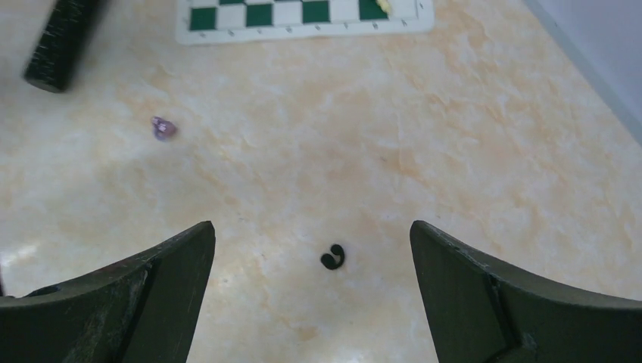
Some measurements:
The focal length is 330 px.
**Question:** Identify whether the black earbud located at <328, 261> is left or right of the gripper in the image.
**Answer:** Right

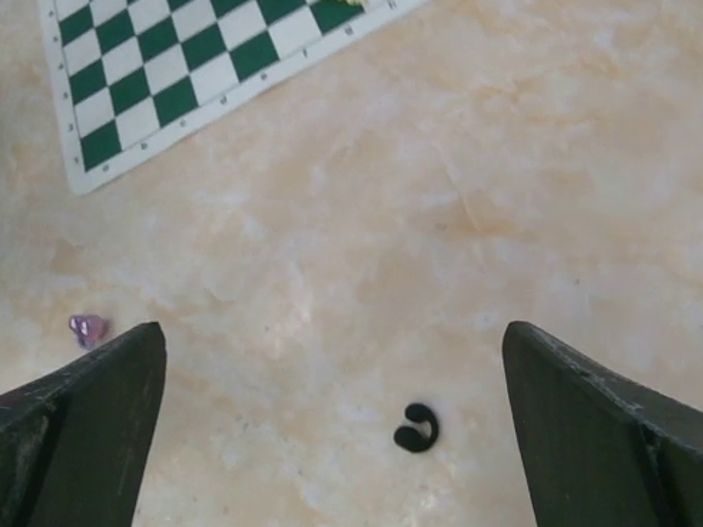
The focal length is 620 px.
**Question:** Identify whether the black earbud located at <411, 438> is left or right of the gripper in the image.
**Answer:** Right

